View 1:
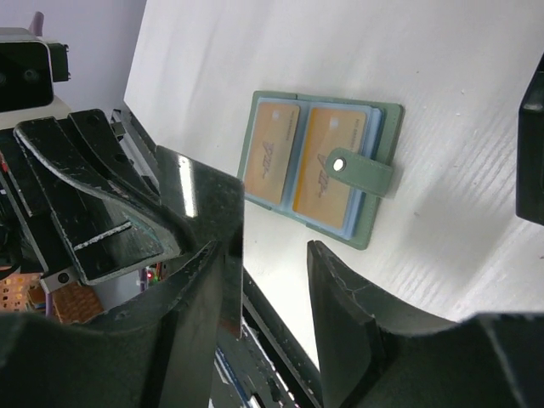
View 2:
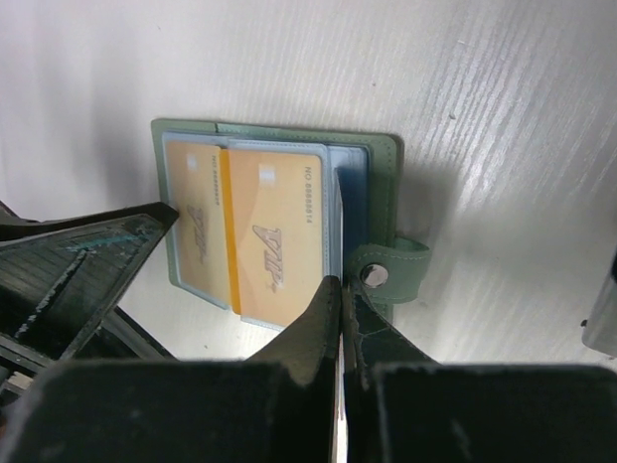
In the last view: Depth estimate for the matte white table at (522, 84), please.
0.138 m.
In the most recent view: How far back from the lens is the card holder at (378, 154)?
0.174 m.
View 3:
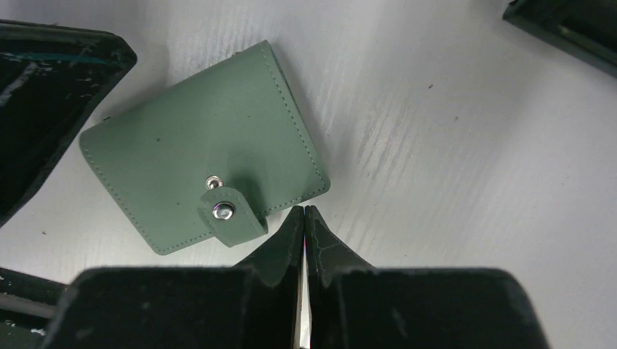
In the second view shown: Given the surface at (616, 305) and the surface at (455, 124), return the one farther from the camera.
The surface at (455, 124).
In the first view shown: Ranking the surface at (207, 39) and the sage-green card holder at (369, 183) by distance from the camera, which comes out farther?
The surface at (207, 39).
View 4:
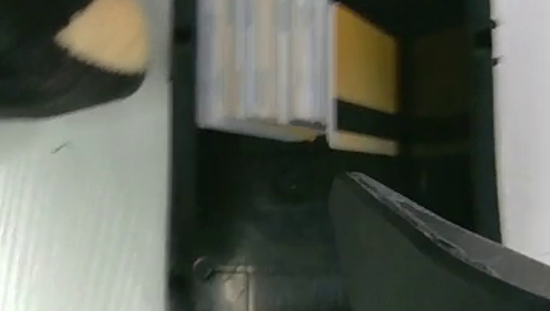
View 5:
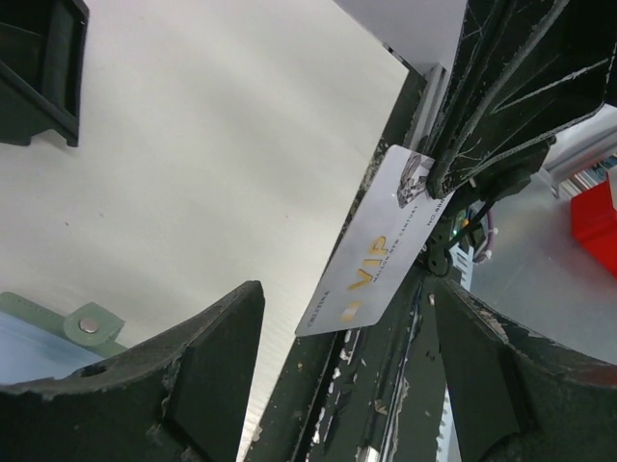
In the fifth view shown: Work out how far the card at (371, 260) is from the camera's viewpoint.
0.170 m.
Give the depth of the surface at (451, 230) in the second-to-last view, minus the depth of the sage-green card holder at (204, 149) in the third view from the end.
-0.033 m.
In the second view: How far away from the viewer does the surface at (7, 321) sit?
0.206 m.
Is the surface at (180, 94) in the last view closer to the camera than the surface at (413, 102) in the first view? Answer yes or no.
No.
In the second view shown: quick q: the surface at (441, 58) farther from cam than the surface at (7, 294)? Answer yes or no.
No.
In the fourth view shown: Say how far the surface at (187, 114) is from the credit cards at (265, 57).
0.037 m.
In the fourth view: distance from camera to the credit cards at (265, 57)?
0.252 m.
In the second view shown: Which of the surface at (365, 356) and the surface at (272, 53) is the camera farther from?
The surface at (272, 53).
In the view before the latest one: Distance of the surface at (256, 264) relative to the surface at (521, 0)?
0.184 m.
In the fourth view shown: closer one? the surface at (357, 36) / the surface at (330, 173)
The surface at (357, 36).
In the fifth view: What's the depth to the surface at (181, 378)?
0.080 m.
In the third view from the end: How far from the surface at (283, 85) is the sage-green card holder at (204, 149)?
0.048 m.
